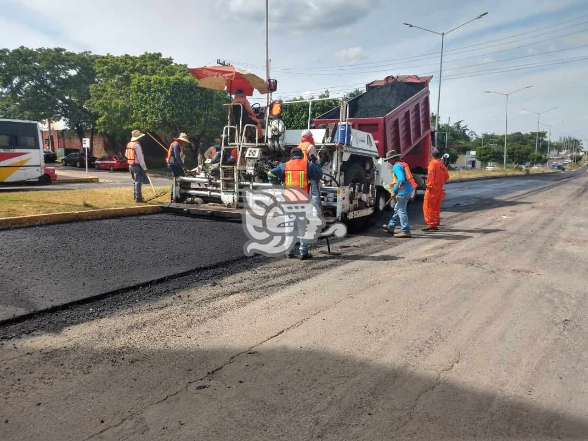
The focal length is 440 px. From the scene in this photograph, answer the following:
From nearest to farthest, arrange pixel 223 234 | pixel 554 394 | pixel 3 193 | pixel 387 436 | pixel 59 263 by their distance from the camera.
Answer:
pixel 387 436, pixel 554 394, pixel 59 263, pixel 223 234, pixel 3 193

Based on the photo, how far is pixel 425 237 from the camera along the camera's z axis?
8.15m

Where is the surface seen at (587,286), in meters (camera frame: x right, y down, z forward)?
(3.40, 0.76, 5.05)

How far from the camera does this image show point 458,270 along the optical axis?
5.66 metres

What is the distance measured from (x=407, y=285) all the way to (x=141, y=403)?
3.22 metres

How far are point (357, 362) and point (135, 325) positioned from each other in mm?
2010

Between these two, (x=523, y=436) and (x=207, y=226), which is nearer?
(x=523, y=436)

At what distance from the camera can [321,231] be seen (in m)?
7.98

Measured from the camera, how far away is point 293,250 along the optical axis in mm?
6789

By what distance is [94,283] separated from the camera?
4898 millimetres

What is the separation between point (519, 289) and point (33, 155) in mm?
15726

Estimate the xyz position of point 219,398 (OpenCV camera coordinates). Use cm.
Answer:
(-47, 111, 274)

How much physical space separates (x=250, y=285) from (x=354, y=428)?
2762 millimetres

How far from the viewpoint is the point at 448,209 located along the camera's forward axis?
12.5m

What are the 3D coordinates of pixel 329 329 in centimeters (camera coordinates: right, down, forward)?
(30, 94, 376)

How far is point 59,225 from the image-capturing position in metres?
7.27

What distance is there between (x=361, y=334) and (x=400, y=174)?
5035 mm

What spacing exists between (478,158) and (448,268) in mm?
60062

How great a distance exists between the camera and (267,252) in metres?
6.66

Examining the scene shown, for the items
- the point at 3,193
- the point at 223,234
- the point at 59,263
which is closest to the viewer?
the point at 59,263

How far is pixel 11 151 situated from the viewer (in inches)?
566

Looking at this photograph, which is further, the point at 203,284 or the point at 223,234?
the point at 223,234
